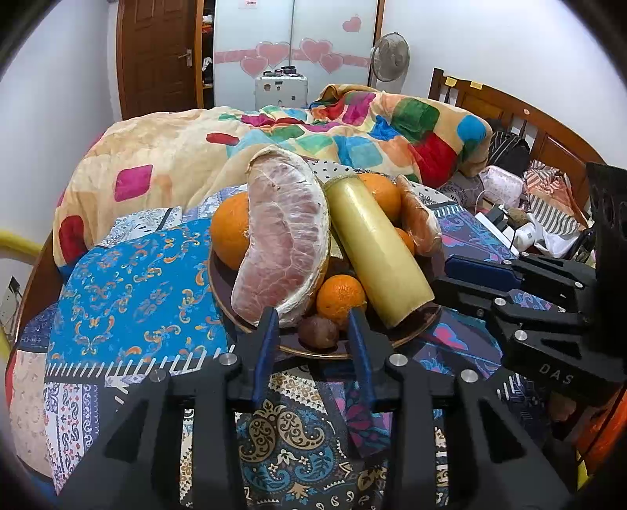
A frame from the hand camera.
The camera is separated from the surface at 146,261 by 7.4 inches.
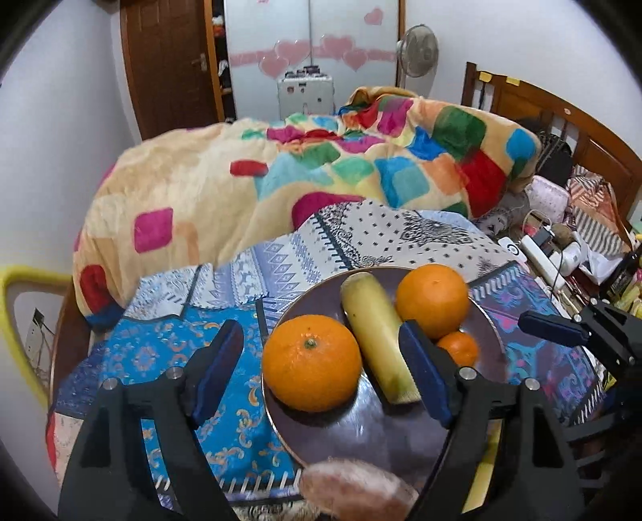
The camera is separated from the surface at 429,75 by 52.1 inches.
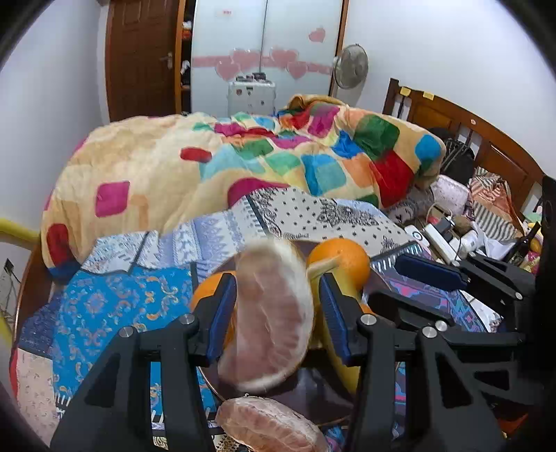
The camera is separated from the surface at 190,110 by 62.4 inches.
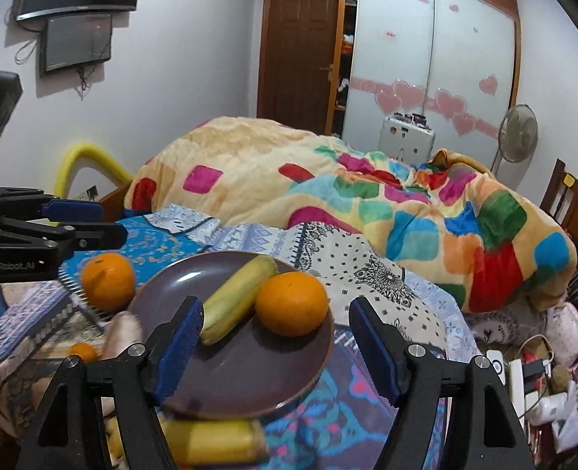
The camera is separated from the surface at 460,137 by 58.1 inches.
